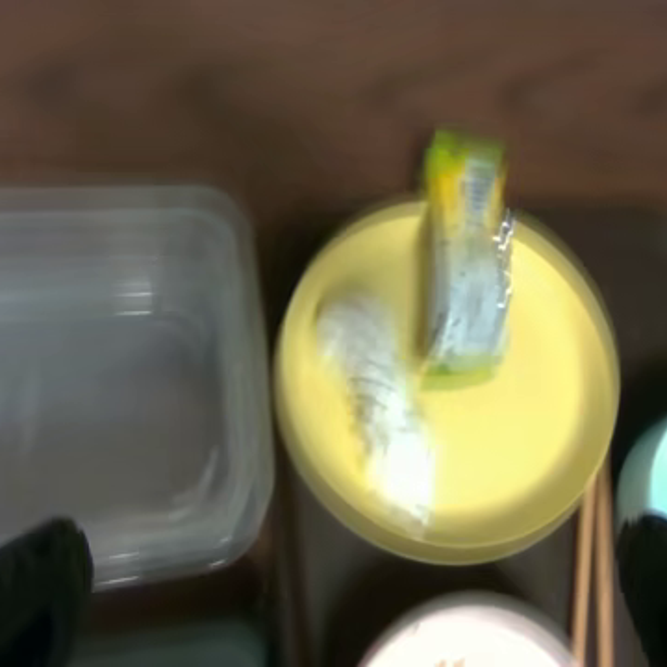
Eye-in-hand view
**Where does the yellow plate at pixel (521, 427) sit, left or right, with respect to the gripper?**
right

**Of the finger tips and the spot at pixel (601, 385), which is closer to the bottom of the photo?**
the finger tips

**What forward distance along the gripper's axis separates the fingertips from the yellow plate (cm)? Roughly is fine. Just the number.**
21

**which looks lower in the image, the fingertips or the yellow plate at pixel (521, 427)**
the fingertips

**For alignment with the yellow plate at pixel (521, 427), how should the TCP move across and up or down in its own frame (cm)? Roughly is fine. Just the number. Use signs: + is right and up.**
[10, -12]

